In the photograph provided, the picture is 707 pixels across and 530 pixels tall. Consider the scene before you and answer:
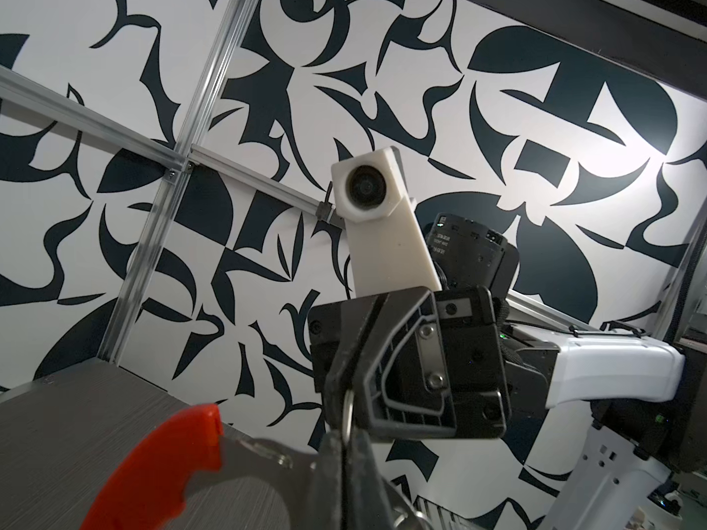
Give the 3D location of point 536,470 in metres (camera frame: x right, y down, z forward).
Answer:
(0.377, 0.398, 0.708)

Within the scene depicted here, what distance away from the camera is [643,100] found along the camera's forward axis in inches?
26.46

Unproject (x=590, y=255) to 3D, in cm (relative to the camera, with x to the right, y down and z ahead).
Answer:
(47.3, -1.8, 68.5)

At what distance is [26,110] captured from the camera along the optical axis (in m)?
0.399

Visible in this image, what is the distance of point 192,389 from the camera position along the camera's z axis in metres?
0.727

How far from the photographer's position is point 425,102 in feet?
2.260

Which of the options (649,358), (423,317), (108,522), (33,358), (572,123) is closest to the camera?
(108,522)

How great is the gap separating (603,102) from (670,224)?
0.858 feet

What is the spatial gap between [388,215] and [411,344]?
0.061 m

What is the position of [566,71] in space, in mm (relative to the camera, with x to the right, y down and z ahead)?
(424, -361, 676)

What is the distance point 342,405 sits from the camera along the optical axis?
10.2 cm

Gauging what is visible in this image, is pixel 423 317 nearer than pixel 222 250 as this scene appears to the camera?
Yes

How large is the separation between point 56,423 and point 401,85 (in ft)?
2.670

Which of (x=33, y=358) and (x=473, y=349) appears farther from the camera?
(x=33, y=358)

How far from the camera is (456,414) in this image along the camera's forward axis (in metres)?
0.161

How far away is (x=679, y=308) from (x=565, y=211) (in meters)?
0.256

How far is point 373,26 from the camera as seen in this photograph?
68.8 cm

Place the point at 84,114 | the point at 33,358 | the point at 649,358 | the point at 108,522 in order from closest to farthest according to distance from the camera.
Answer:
1. the point at 108,522
2. the point at 649,358
3. the point at 84,114
4. the point at 33,358

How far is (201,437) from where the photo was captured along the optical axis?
0.330 ft

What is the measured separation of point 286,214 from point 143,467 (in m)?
0.633

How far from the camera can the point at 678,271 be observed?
0.672m

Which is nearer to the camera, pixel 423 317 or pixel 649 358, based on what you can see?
pixel 423 317

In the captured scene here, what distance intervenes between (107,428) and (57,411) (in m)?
0.076
